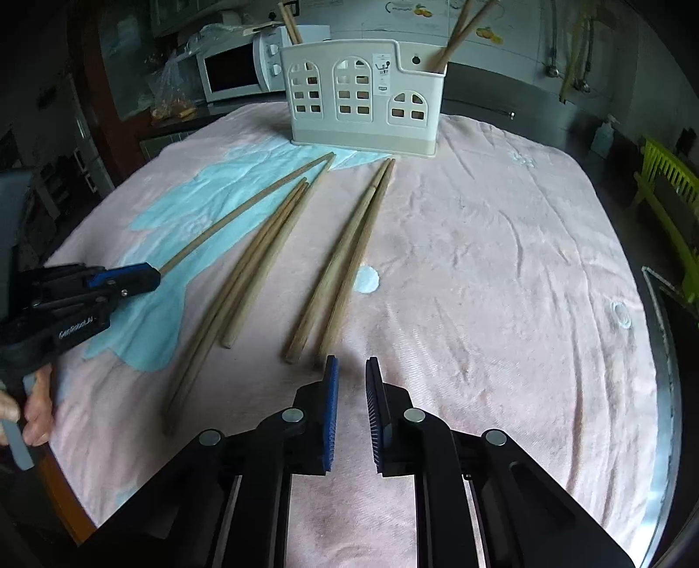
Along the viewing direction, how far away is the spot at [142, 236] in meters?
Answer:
Roughly 0.224 meters.
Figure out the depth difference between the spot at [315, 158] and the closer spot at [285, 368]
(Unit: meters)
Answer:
Roughly 0.143 meters.
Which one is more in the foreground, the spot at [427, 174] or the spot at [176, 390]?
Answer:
The spot at [176, 390].
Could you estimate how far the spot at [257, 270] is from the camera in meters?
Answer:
Roughly 0.178 meters.
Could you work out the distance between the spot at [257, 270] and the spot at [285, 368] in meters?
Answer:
Roughly 0.075 meters.
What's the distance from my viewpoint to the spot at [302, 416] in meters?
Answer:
Roughly 0.073 meters.
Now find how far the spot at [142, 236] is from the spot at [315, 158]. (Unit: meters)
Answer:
Roughly 0.217 meters.
